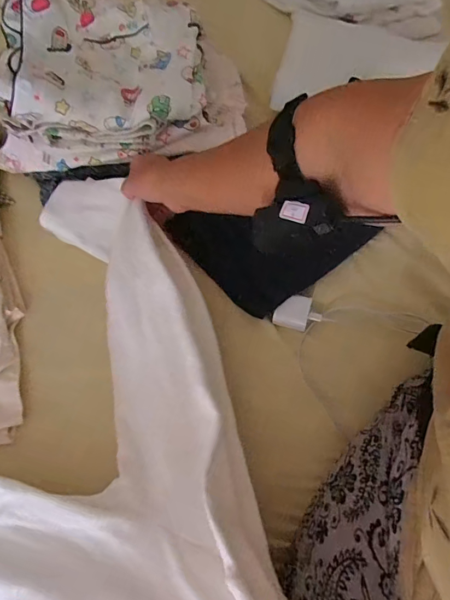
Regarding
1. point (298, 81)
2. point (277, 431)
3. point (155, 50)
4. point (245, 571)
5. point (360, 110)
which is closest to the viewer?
point (360, 110)

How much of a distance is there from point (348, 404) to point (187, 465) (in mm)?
213

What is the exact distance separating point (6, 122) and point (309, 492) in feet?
1.943

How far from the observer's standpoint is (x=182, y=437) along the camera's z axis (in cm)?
41.2

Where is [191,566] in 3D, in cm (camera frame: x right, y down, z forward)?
(-2.8, 22.6, 34.7)

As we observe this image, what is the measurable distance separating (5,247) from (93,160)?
0.571 ft

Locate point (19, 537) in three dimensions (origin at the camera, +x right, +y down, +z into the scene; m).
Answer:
(-0.198, 0.229, 0.398)

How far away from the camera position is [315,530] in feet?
1.203

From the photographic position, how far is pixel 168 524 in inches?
14.70

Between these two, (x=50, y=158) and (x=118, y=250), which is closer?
(x=118, y=250)

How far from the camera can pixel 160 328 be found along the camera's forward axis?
0.463 m

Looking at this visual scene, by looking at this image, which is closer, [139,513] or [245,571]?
[245,571]

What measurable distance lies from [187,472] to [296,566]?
0.125m

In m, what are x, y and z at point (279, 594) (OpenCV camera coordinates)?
(0.043, 0.233, 0.322)

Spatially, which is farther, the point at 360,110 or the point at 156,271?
the point at 156,271

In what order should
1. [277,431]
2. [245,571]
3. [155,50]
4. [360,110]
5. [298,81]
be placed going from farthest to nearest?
[298,81] → [155,50] → [277,431] → [245,571] → [360,110]

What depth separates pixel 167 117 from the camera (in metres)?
0.544

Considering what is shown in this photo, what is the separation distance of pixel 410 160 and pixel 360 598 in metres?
0.316

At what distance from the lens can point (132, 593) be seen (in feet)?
1.155

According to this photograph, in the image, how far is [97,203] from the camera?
1.783 feet

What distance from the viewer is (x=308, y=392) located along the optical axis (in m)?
0.502

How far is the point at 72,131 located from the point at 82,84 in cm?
5.9

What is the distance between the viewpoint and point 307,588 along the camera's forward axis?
33.5cm
